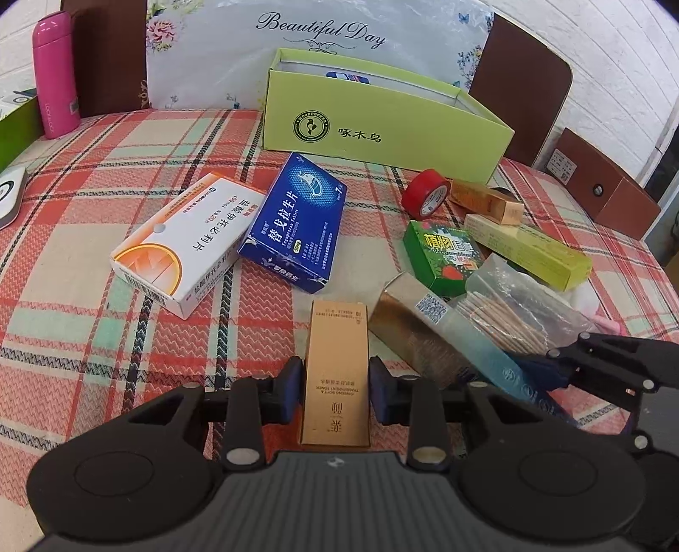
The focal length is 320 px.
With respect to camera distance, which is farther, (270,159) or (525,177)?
(525,177)

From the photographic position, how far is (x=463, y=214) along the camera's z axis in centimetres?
30.8

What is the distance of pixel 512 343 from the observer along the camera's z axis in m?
0.168

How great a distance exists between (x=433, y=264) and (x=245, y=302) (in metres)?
0.129

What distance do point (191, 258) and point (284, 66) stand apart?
33.2cm

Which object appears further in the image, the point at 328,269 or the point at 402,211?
the point at 402,211

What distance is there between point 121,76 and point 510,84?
24.04 inches

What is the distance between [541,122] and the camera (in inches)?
17.22

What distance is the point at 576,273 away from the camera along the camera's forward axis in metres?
0.198

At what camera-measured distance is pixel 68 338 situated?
0.138 m

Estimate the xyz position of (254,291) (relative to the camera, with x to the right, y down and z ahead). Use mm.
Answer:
(-51, 3, 195)

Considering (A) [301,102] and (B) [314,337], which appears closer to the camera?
(B) [314,337]

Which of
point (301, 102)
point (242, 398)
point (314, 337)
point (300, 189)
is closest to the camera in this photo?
point (242, 398)

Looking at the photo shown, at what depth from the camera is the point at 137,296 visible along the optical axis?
0.559 ft

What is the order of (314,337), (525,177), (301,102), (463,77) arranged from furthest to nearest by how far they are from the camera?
1. (525,177)
2. (463,77)
3. (301,102)
4. (314,337)

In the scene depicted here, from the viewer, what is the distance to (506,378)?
14.5cm

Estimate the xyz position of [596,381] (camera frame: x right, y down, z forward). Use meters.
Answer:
(0.142, 0.051, 0.122)

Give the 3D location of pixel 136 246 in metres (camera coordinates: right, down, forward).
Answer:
(-0.126, -0.026, 0.171)

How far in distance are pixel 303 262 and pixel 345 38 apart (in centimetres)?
35.3

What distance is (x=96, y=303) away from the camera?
6.22 inches

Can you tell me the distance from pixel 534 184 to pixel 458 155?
22.0 cm

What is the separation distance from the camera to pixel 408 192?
259 millimetres

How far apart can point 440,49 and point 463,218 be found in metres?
0.278
